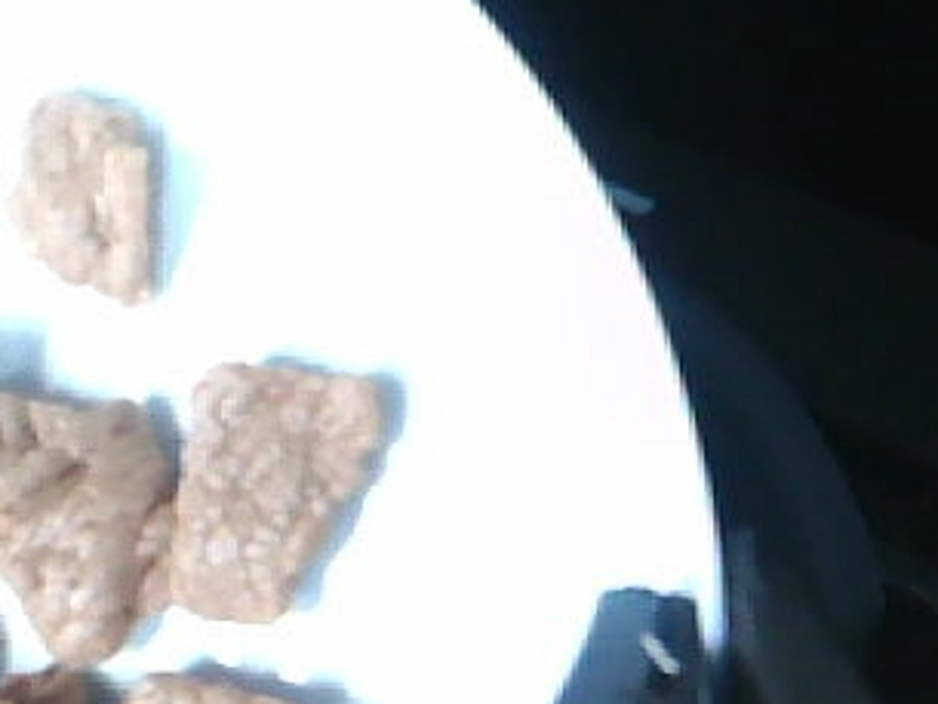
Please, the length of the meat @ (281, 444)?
My estimate is 2.5 centimetres.
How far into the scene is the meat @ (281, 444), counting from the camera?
15.2 centimetres.
